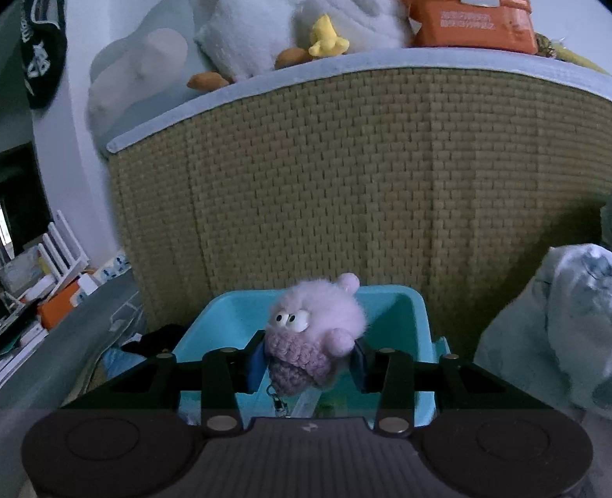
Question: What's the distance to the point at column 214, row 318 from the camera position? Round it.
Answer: 32 cm

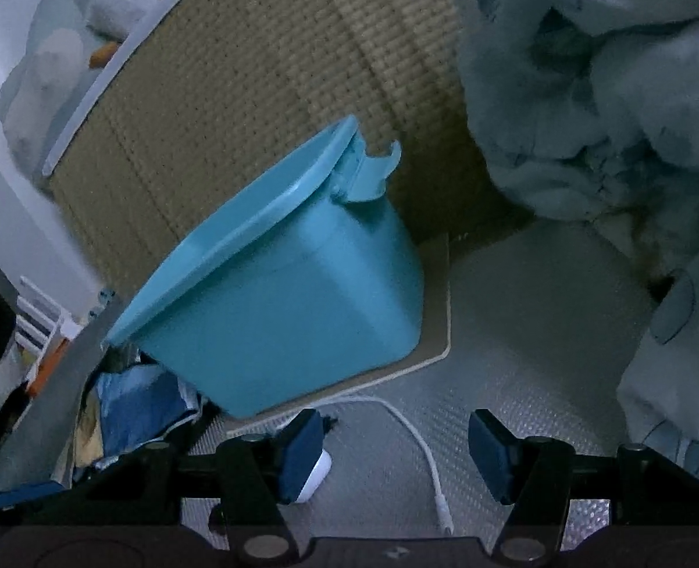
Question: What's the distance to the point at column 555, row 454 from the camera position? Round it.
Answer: 8 cm

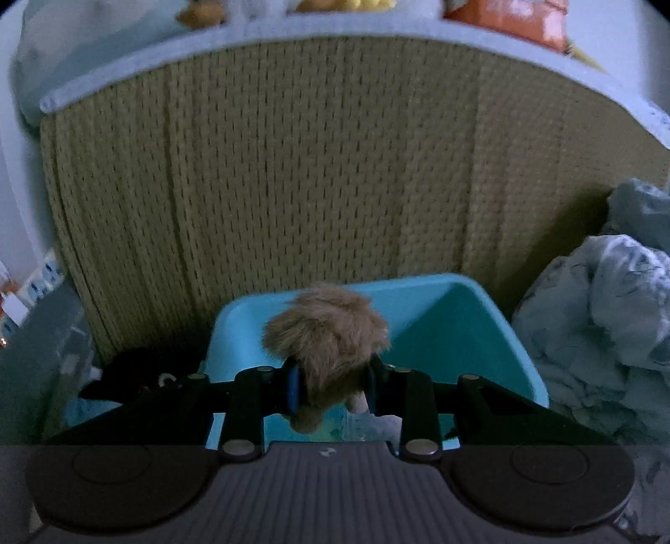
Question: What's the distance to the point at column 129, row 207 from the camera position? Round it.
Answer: 29 cm

